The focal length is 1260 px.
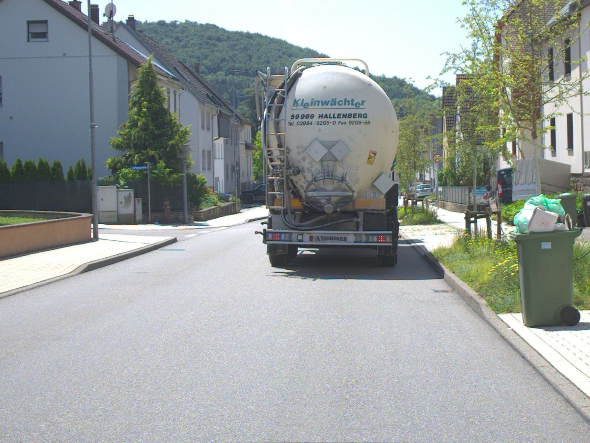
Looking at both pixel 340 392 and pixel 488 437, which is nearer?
pixel 488 437

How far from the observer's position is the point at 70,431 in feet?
26.5

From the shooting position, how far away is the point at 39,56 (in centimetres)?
5715

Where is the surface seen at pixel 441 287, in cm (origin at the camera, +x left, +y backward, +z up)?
(-230, -1984, -102)

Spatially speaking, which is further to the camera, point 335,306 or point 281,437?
point 335,306

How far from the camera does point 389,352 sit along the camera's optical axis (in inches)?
481

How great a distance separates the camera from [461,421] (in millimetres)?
8514

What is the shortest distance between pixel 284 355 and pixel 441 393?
2495 mm

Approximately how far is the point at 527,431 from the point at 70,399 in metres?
3.37

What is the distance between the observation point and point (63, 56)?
57107mm

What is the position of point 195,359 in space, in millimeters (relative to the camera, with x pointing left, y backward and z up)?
(894, -11428, -1235)

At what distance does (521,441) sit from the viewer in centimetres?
786

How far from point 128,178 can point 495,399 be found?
4435cm

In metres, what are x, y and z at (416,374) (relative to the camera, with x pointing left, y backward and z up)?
(-1.02, -10.54, -1.27)

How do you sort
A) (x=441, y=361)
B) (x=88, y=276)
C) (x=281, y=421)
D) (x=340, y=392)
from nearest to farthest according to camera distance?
1. (x=281, y=421)
2. (x=340, y=392)
3. (x=441, y=361)
4. (x=88, y=276)

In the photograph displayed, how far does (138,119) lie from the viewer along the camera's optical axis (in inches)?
2245

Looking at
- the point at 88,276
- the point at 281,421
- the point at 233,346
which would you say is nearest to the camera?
the point at 281,421

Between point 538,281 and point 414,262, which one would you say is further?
point 414,262

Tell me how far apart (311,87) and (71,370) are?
1230 cm

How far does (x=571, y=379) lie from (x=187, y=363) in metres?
3.35

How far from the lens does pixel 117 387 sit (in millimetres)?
9845

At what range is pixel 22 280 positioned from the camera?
67.5 feet

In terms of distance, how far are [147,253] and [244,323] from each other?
1475cm
